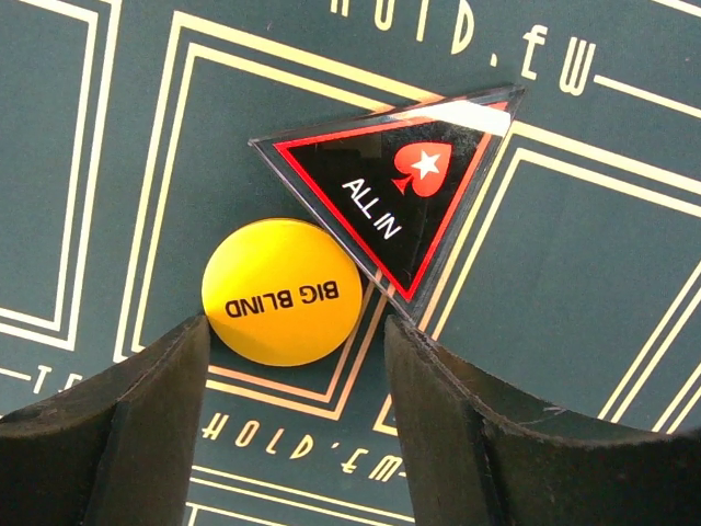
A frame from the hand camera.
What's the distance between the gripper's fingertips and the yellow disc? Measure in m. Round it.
0.02 m
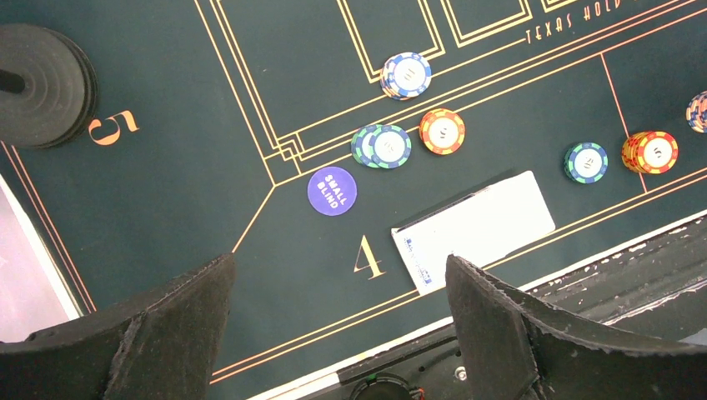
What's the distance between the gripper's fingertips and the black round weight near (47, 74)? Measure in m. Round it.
0.34 m
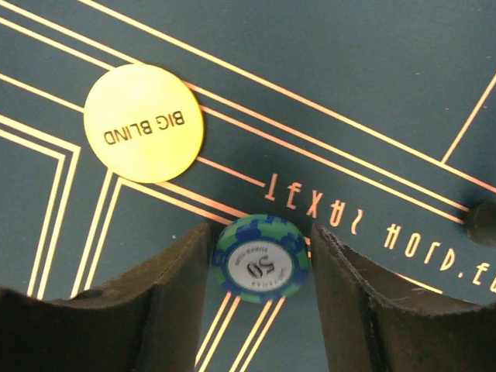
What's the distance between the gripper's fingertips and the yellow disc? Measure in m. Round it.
0.07 m
